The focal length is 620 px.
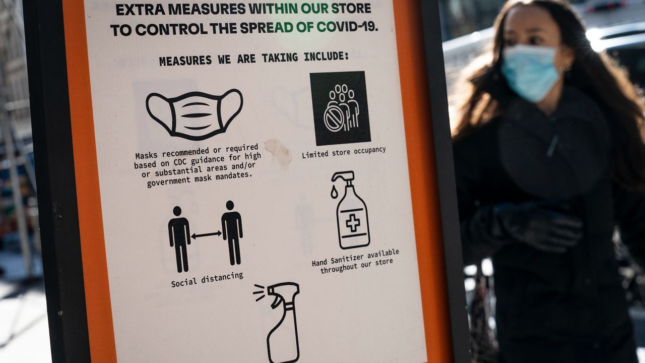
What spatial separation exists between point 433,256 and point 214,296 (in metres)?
0.50

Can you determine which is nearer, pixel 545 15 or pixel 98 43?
pixel 98 43

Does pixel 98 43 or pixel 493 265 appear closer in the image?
pixel 98 43

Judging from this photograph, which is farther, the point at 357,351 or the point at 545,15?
the point at 545,15

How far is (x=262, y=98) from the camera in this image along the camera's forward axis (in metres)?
1.29

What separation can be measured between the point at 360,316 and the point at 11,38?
844 cm

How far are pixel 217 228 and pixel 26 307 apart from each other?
6.28 m

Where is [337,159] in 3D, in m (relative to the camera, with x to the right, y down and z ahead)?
(0.03, -0.05, 1.35)

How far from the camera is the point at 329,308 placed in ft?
4.35

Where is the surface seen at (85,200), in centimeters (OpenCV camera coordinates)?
(-44, 4, 117)

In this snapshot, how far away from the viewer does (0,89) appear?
22.9 ft

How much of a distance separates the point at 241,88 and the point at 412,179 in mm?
434

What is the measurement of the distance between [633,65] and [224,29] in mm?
5452

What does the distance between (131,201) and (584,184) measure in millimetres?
1781

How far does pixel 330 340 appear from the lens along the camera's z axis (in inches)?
52.1

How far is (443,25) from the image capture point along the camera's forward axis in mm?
17766

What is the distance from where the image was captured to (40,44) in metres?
1.14

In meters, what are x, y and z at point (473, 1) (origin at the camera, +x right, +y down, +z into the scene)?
(4.18, -4.99, 17.23)

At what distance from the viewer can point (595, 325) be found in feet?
7.35

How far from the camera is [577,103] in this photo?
2.49 meters

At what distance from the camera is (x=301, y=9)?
1.34m
